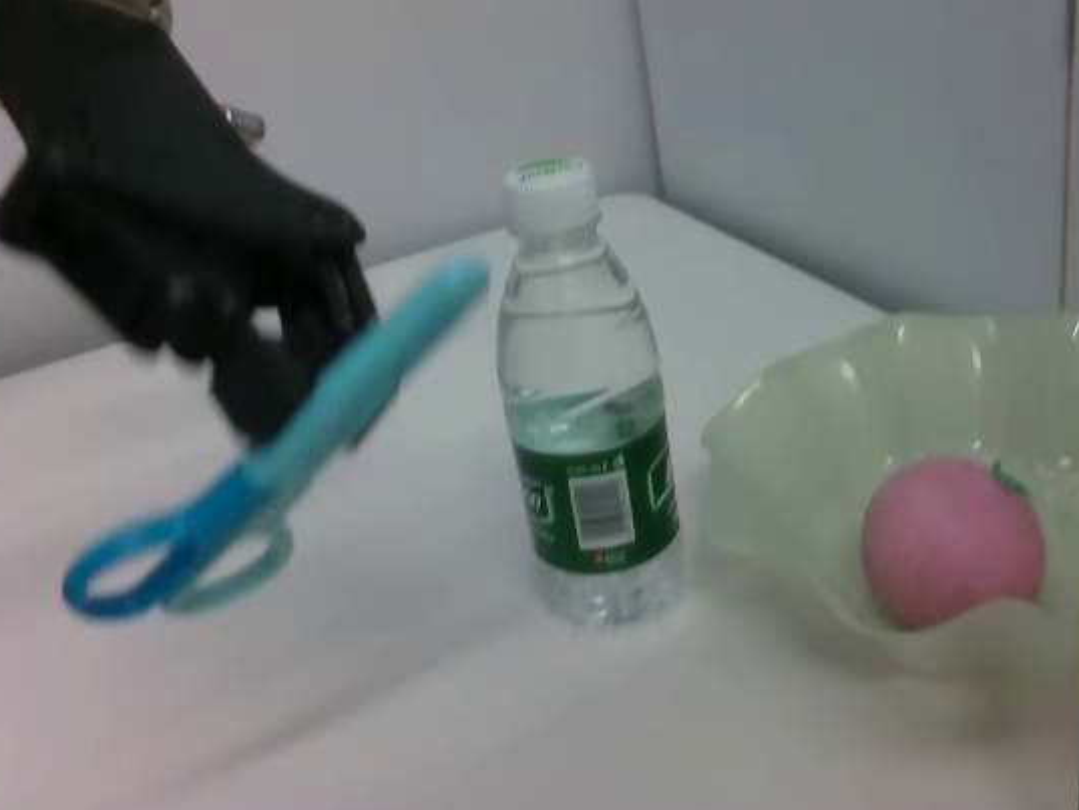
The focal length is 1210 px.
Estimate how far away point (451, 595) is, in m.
0.508
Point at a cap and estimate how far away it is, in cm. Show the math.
Location: (549, 191)
Opposite edges: (509, 202), (594, 190)
Size in the image = sqrt((594 - 509)**2 + (202 - 190)**2) = 86 px
Actual size ~ 2.9 cm
Depth = focal length * actual size / size in the image = 1210 * 2.9 / 86 = 40.8 cm
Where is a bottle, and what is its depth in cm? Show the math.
Location: (581, 386)
Opposite edges: (553, 159), (611, 624)
Size in the image = sqrt((611 - 553)**2 + (624 - 159)**2) = 469 px
Actual size ~ 18.1 cm
Depth = focal length * actual size / size in the image = 1210 * 18.1 / 469 = 46.7 cm
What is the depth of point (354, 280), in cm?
36.0
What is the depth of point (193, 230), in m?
0.333
